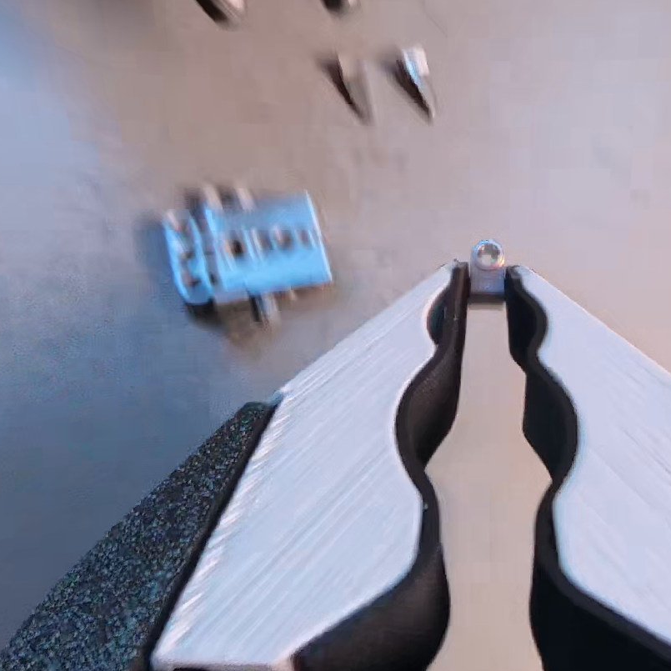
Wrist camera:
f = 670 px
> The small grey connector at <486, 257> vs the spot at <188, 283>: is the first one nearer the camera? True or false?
True
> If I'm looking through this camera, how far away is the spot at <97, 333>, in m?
Looks like 0.184 m.
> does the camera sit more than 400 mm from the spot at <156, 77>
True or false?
False
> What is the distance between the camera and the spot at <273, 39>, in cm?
Close to 22.2 cm.
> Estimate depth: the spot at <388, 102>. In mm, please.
Estimated at 215 mm.
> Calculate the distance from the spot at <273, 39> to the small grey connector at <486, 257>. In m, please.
Close to 0.119 m.
